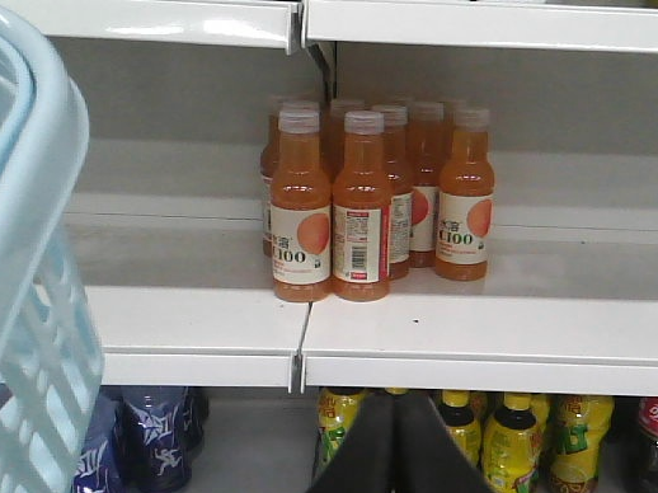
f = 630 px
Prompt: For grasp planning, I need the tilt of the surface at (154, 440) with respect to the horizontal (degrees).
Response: 89

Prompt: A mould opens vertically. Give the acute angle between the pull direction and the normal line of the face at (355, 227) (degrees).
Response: 89

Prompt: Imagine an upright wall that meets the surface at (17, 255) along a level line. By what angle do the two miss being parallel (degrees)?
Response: 4

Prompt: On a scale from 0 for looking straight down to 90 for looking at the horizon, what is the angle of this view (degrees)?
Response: 68

